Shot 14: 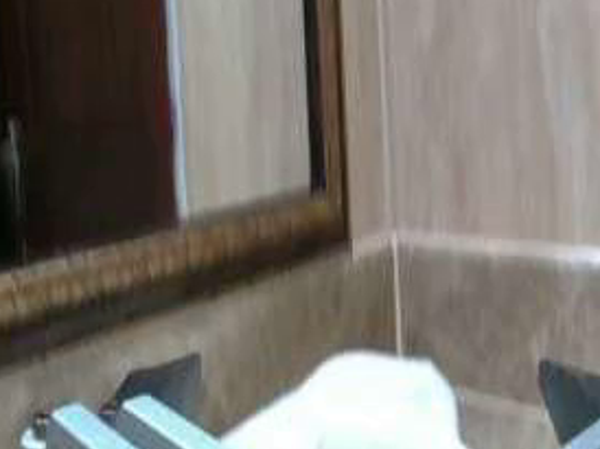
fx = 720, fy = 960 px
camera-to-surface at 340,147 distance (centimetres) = 68.1
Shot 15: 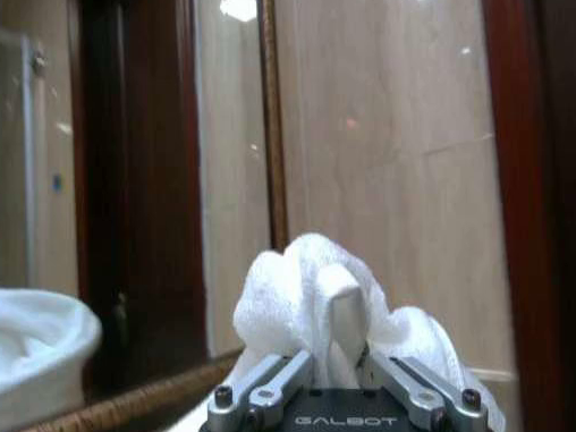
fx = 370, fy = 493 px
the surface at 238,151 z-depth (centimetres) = 96.9
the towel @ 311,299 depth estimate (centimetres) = 18.5
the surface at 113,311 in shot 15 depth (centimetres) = 142.7
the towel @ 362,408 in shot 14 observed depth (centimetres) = 45.7
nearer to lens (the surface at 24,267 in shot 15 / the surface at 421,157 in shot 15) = surface at 421,157 in shot 15
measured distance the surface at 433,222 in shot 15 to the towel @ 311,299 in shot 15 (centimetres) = 51.4
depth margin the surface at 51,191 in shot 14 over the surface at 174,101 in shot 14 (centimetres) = 36.1
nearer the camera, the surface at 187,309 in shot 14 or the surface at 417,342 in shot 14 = surface at 187,309 in shot 14
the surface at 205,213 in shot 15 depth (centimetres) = 102.8
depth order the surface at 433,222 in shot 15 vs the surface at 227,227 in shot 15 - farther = surface at 227,227 in shot 15
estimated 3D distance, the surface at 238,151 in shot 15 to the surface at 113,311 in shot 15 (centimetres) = 80.5
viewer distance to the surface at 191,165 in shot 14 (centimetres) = 96.7
